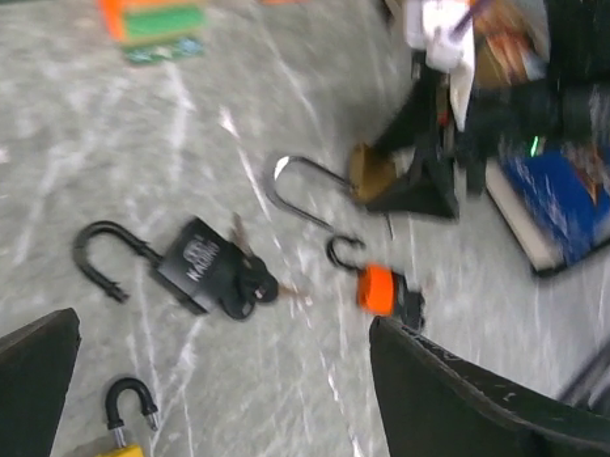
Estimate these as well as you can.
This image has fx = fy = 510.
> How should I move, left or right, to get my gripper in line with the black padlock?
left
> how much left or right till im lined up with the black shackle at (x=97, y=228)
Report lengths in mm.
92 to the left
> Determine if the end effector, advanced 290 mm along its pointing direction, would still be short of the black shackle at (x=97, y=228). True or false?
false
